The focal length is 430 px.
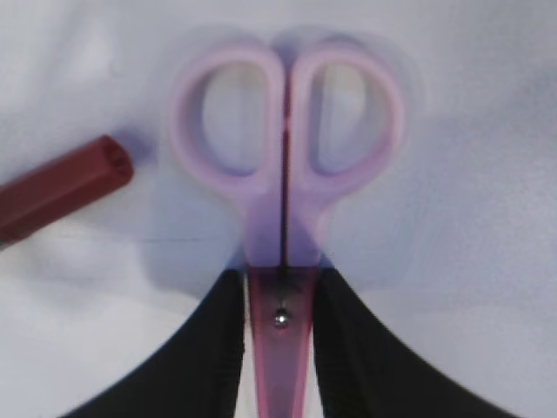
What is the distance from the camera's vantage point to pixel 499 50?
0.093 meters

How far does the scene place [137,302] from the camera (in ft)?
0.394

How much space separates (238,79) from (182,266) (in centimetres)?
5.2

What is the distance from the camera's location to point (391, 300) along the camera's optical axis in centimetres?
12.1

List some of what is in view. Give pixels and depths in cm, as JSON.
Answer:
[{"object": "red glue pen", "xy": [61, 188], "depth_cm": 9.5}, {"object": "pink scissors", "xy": [284, 165], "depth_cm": 10.2}]

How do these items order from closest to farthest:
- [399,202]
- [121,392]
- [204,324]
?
[121,392] < [204,324] < [399,202]

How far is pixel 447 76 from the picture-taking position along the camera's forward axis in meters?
0.096

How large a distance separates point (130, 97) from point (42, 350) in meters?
0.083

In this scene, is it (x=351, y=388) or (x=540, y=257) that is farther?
(x=540, y=257)

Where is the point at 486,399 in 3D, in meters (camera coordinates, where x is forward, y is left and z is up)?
(0.139, -0.067, -0.067)

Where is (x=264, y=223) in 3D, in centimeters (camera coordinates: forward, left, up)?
(10.6, 0.4, -0.8)

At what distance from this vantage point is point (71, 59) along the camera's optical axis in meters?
0.093

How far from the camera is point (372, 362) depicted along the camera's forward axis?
0.074 metres

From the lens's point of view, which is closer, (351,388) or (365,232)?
(351,388)

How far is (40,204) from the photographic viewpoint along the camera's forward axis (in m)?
0.096

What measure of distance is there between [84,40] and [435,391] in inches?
3.69

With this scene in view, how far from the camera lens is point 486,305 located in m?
0.123

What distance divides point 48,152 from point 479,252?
0.112 m
